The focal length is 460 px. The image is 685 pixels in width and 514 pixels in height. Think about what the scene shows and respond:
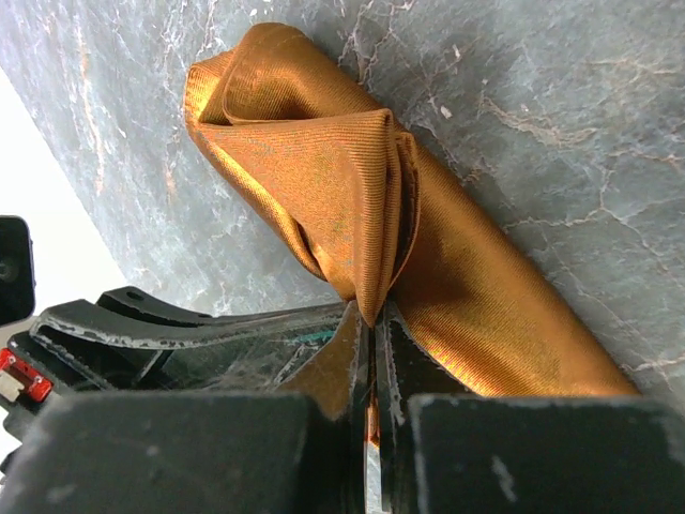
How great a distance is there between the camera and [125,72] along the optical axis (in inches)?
10.73

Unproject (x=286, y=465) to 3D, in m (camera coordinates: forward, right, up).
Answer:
(0.032, -0.004, -0.014)

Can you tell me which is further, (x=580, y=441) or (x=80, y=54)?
(x=80, y=54)

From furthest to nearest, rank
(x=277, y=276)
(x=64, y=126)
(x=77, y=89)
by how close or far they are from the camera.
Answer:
1. (x=64, y=126)
2. (x=77, y=89)
3. (x=277, y=276)

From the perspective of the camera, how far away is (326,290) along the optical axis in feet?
0.711

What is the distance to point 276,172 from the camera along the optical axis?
14.1cm

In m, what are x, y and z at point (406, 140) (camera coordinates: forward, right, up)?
(0.119, 0.017, 0.030)

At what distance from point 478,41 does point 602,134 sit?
0.121 ft

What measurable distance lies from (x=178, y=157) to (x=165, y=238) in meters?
0.102

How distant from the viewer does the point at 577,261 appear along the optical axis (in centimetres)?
11.6

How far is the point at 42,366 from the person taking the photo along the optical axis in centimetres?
15.5

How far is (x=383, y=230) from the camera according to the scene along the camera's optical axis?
12.0cm

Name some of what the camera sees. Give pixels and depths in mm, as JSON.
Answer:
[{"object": "napkin", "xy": [324, 171], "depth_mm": 126}]

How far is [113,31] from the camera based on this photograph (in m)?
0.259

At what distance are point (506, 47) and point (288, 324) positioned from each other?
0.111 meters

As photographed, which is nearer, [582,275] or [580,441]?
[580,441]

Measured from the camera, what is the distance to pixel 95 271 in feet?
1.828

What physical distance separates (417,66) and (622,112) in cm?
5.5
